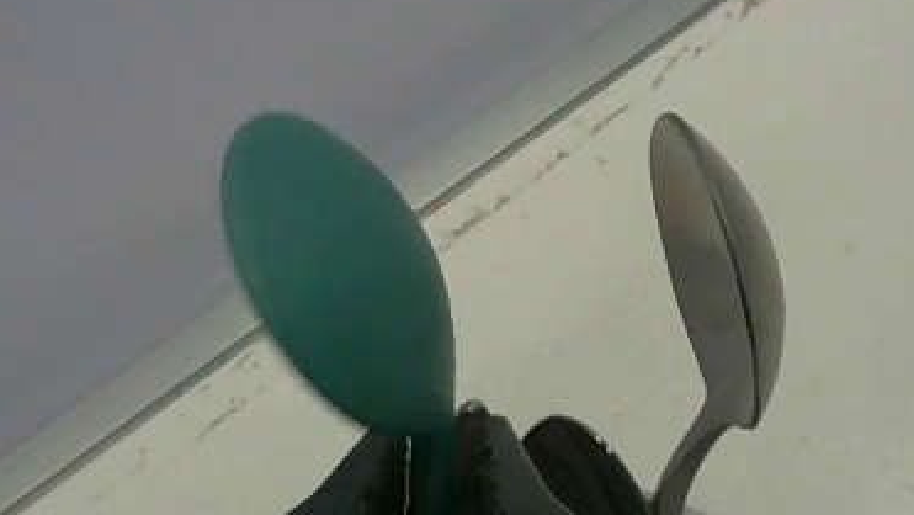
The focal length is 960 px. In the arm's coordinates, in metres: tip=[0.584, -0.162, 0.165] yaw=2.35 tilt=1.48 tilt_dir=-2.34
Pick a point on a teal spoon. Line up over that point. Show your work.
Teal spoon: pixel (336, 282)
Where the gripper would land: (432, 484)
Offset right in the image ≈ -0.001 m
Offset up in the image ≈ 0.002 m
Image right, in the arm's axes = (cos(yaw), sin(yaw)) = (cos(2.35), sin(2.35)) = (-0.703, 0.711)
Image up, in the arm's axes = (-sin(yaw), cos(yaw)) = (-0.711, -0.703)
Move = offset right * image right + offset up * image up = -0.001 * (-0.703, 0.711) + 0.002 * (-0.711, -0.703) = (-0.001, -0.002) m
New position = tip + move = (0.584, -0.162) + (-0.001, -0.002) = (0.583, -0.164) m
Length of the move = sqrt((-0.001)^2 + (-0.002)^2) = 0.002 m
Lined up before the move (within 0.02 m)? 0.002 < 0.02, so yes
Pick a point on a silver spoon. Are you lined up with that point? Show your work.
Silver spoon: pixel (718, 255)
Where the gripper would land: (432, 484)
Offset right in the image ≈ 0.046 m
Offset up in the image ≈ 0.022 m
Image right, in the arm's axes = (cos(yaw), sin(yaw)) = (cos(2.35), sin(2.35)) = (-0.703, 0.711)
Image up, in the arm's axes = (-sin(yaw), cos(yaw)) = (-0.711, -0.703)
Move = offset right * image right + offset up * image up = 0.046 * (-0.703, 0.711) + 0.022 * (-0.711, -0.703) = (-0.048, 0.017) m
New position = tip + move = (0.584, -0.162) + (-0.048, 0.017) = (0.536, -0.145) m
Length of the move = sqrt((-0.048)^2 + 0.017^2) = 0.051 m
Lined up (within 0.02 m)? 0.051 >= 0.02, so no
